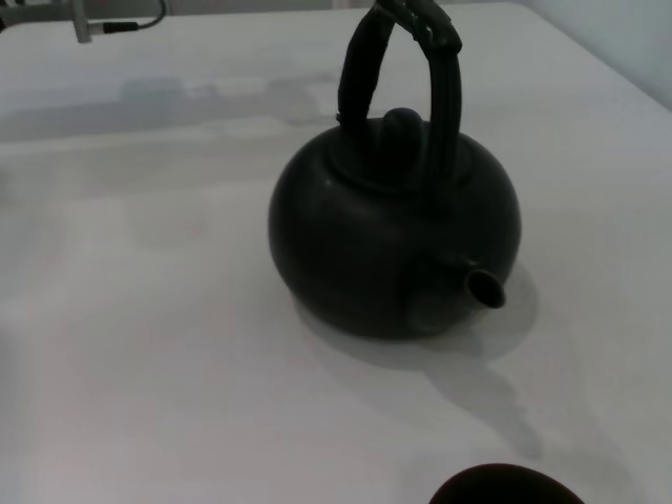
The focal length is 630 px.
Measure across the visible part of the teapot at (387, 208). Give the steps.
Real size ~ 13.4 cm
Opposite edges: (340, 76), (433, 335)
Apparent size = sqrt((433 - 340)**2 + (335 - 76)**2) = 275 px
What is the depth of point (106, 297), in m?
0.35
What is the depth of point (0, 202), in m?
0.41
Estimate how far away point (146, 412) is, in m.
0.29
